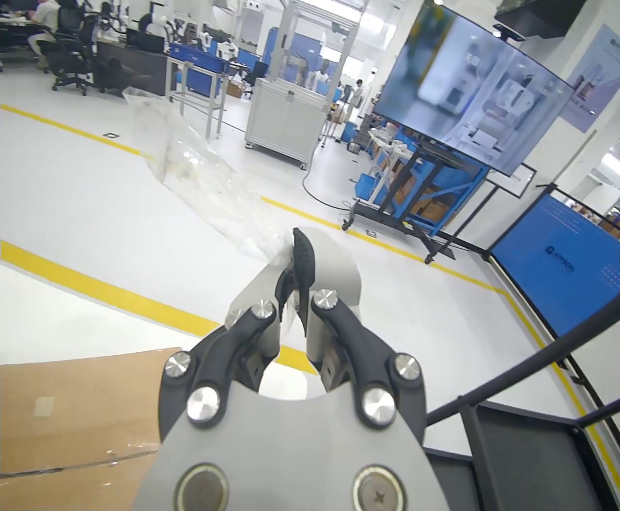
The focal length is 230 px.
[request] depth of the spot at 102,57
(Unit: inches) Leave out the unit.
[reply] 106.4
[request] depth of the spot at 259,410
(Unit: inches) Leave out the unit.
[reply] 2.3
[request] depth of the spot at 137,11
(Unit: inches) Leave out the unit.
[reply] 103.8
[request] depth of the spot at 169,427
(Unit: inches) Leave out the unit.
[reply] 2.2
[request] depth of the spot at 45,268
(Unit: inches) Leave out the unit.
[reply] 43.0
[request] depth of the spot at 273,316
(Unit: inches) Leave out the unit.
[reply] 3.3
